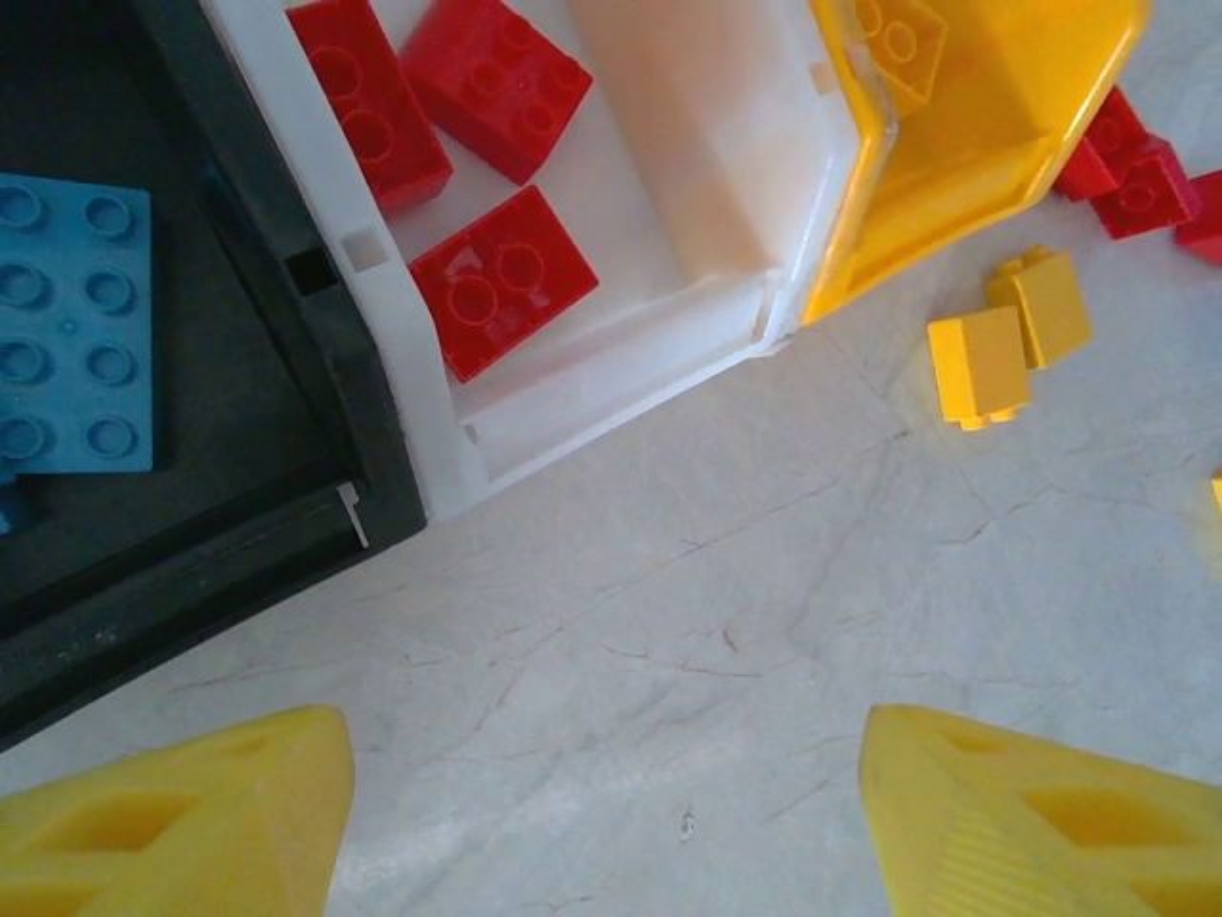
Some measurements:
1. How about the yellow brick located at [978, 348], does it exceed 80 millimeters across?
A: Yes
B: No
B: No
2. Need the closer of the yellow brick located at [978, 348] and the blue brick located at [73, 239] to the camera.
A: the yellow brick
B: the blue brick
B: the blue brick
